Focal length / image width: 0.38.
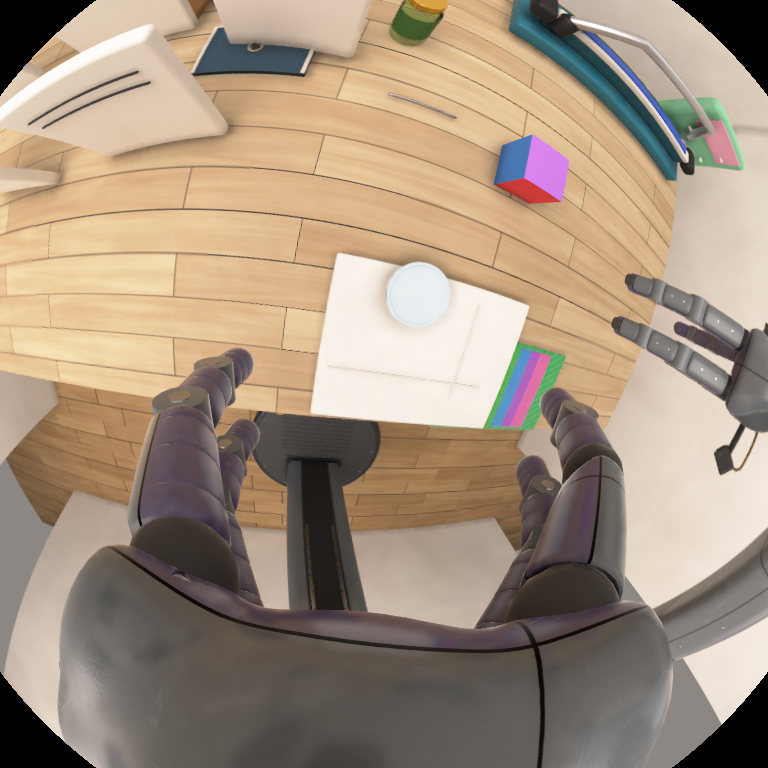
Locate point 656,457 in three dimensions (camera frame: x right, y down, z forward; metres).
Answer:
(1.320, 0.356, 0.926)

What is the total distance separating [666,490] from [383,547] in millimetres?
1836

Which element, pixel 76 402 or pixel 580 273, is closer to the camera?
pixel 580 273

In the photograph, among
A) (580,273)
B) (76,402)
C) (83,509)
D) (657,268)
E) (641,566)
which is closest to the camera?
(580,273)

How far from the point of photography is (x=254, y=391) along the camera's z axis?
0.54 meters

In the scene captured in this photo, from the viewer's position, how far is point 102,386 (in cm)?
43.1

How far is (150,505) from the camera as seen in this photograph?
3.8cm

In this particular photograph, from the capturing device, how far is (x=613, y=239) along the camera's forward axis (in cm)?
55.7

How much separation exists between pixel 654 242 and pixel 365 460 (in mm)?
1505

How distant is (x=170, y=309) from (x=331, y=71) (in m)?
0.53

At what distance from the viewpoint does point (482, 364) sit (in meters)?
0.61

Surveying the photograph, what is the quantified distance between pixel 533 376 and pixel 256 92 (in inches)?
34.02

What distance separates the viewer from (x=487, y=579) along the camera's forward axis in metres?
1.72

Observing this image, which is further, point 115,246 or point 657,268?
point 657,268

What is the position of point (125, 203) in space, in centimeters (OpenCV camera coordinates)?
(-47.3, -33.0, 30.1)

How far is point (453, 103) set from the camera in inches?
13.98

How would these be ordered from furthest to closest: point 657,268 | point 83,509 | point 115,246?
point 83,509 > point 657,268 > point 115,246

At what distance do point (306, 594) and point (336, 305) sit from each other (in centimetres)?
79.4

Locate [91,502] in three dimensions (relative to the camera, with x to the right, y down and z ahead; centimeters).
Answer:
(-223.3, 90.5, 125.5)

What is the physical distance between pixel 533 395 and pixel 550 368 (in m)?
0.09

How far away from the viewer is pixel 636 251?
1.939 feet

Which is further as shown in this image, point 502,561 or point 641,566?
point 502,561

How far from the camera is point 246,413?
4.444ft
